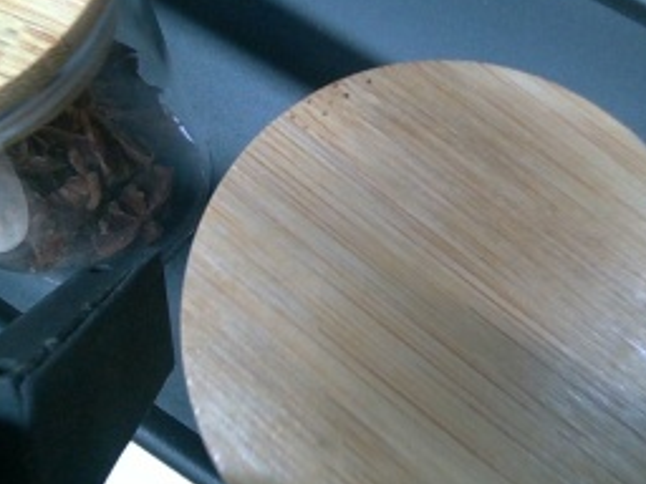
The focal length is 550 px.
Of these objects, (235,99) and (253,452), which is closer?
(253,452)

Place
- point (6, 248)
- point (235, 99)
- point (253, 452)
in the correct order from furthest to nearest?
point (235, 99), point (6, 248), point (253, 452)

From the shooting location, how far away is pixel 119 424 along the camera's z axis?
3.06 inches

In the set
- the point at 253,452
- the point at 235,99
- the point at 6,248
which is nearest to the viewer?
the point at 253,452

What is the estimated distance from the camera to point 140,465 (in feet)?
0.502

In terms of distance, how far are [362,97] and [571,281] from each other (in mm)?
36

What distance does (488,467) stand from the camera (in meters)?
0.060

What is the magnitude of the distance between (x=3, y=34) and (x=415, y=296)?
63 millimetres

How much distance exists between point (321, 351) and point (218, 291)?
0.014m

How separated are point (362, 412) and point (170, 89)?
0.088 meters

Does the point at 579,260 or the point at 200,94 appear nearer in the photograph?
the point at 579,260

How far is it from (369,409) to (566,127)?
4.5cm

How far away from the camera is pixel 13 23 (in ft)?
0.244

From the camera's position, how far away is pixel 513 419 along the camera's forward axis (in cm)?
6.1

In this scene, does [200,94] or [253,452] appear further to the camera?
[200,94]

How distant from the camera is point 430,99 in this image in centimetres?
7.2

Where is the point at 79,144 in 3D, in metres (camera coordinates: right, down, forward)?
(-0.043, -0.017, 0.100)

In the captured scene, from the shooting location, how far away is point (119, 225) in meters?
0.128

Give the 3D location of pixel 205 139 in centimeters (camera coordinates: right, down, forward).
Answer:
(-3.3, -2.9, 15.9)

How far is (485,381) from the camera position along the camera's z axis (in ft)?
0.205

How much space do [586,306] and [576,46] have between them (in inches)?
5.67

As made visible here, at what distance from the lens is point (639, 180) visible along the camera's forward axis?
0.226 feet

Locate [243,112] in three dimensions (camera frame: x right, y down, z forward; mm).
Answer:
(-24, -40, 169)
